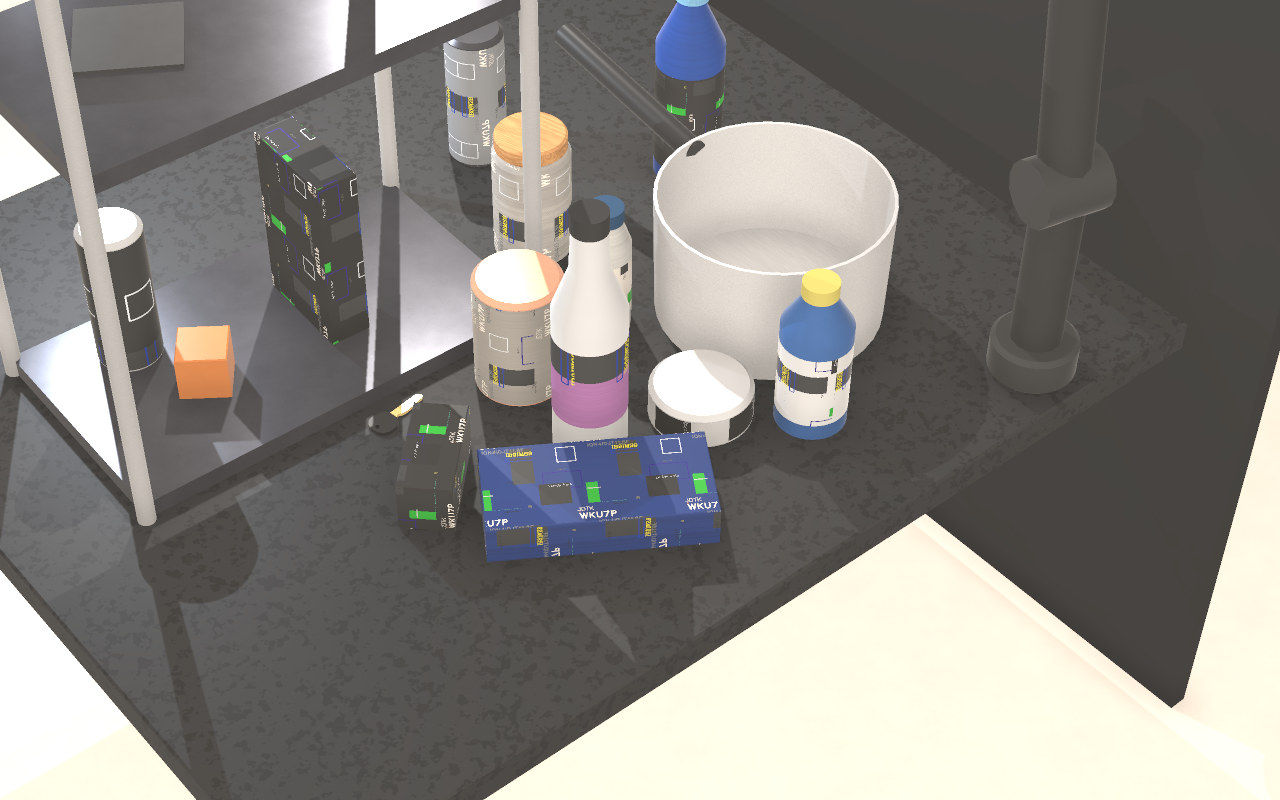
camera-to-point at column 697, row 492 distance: 1.7 m
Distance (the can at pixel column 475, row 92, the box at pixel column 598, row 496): 0.5 m
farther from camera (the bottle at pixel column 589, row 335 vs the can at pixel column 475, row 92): The can
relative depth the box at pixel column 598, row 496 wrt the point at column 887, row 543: -0.8 m
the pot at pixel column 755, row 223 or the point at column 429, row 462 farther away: The pot at pixel column 755, row 223
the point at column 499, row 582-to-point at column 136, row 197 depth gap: 0.3 m
